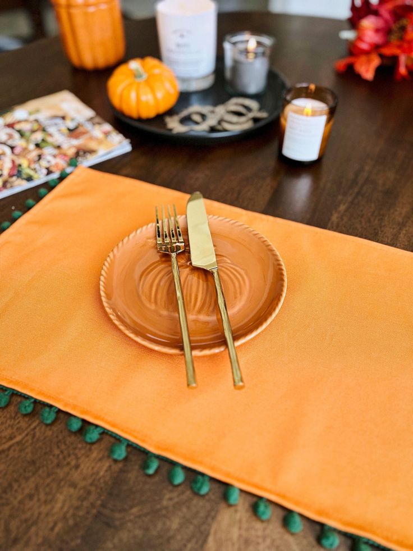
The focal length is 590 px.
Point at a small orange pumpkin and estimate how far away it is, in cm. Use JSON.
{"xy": [142, 88], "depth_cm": 71.8}
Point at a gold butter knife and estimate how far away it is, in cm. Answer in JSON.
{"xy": [211, 265], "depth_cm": 53.2}
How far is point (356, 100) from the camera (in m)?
0.81
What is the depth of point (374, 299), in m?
0.54
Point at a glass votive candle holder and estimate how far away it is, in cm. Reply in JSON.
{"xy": [306, 122], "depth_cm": 64.0}
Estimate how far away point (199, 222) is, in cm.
57.2
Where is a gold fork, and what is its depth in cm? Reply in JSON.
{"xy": [175, 250], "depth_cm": 55.1}
